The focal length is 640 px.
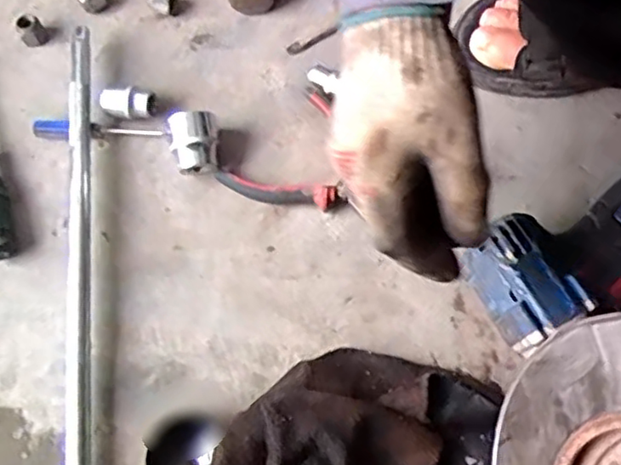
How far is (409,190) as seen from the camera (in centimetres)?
32.8

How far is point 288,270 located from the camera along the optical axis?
0.503 m

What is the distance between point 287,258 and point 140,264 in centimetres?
11.4

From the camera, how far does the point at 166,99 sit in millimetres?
555

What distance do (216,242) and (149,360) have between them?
0.333ft

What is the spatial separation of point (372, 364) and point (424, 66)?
229 millimetres

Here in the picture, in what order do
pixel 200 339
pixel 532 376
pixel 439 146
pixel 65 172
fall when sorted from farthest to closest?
pixel 65 172, pixel 200 339, pixel 532 376, pixel 439 146

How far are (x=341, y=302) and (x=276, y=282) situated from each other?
53 mm

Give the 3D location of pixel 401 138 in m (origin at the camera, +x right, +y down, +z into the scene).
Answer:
(0.046, -0.048, 0.319)

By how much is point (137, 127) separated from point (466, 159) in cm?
32.6

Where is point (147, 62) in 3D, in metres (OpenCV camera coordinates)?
(-0.147, -0.154, 0.577)

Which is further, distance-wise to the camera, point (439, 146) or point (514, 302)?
point (514, 302)

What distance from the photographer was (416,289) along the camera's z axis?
49.1 cm

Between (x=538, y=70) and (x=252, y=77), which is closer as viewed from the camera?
(x=538, y=70)

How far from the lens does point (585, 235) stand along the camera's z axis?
0.448 meters

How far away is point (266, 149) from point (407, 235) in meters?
0.236

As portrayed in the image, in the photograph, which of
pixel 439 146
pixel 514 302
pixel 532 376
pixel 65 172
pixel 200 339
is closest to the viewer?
pixel 439 146

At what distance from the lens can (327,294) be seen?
0.490 meters

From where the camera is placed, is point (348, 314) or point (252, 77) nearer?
point (348, 314)

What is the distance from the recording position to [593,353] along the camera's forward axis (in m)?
0.341

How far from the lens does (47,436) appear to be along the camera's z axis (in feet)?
1.536

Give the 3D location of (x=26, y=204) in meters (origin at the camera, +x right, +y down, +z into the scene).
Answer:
(-0.228, -0.023, 0.525)

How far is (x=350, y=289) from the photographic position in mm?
491
